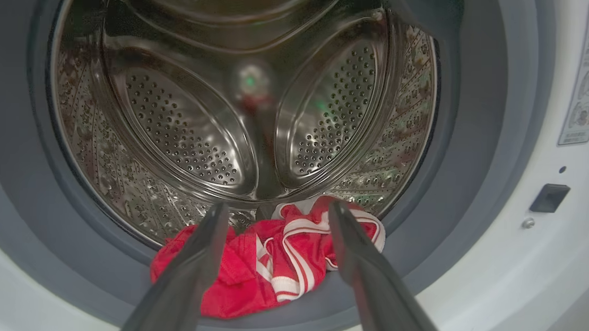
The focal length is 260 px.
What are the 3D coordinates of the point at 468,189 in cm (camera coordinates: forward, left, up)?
(17.8, -11.8, -1.7)

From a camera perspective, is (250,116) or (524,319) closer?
(524,319)

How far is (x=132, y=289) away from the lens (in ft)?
0.618

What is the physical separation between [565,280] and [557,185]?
0.090 meters

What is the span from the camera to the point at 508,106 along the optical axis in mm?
147

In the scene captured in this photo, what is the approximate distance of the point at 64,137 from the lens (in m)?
0.195

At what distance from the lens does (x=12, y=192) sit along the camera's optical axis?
133 mm

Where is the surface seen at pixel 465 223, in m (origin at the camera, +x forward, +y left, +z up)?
(0.181, -0.119, -0.041)

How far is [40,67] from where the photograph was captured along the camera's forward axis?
0.155 m

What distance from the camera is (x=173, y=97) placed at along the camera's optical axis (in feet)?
1.564

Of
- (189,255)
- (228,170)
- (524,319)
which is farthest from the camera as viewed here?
(228,170)

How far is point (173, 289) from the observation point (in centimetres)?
6.3

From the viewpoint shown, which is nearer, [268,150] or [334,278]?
[334,278]

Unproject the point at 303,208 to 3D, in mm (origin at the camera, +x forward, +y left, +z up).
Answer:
(340, -13, -58)

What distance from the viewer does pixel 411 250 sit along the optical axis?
21.2 centimetres

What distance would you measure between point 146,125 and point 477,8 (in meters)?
0.518

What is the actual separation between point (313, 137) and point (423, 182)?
0.321 m

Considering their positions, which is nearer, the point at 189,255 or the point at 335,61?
the point at 189,255

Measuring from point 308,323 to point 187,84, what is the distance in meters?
0.436

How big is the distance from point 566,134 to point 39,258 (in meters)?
0.340

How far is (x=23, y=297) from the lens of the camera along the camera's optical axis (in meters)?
0.155

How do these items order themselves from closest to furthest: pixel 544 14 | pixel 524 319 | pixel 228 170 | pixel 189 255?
pixel 189 255, pixel 544 14, pixel 524 319, pixel 228 170

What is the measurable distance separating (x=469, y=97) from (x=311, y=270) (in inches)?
7.30
